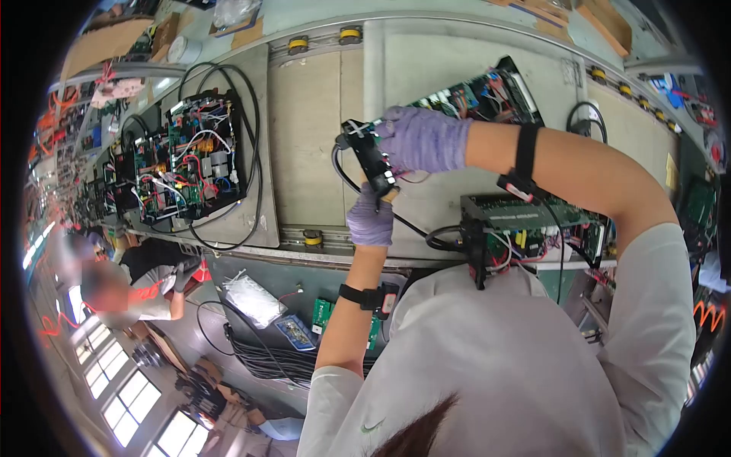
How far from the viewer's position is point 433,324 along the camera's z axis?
11.67 inches

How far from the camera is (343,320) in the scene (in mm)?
356

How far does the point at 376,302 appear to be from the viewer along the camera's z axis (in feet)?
1.286

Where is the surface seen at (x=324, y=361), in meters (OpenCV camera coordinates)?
(-0.089, 0.221, 0.335)

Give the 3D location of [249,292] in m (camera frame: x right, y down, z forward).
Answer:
(-0.469, 0.233, 0.735)

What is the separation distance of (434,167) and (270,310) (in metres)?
0.762

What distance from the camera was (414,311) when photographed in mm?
366

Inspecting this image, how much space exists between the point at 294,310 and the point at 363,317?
0.464 meters

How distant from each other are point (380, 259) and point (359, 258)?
0.037 meters

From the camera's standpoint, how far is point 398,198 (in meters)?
0.549

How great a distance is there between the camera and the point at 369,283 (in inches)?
14.96

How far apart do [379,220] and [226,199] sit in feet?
1.549

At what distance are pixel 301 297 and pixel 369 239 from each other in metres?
0.458

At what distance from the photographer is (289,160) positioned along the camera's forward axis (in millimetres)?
654

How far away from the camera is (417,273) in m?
0.588

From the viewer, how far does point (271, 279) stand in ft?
2.296

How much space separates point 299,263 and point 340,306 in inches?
13.05

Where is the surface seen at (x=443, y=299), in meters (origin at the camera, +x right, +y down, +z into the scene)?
(0.101, 0.112, 0.350)
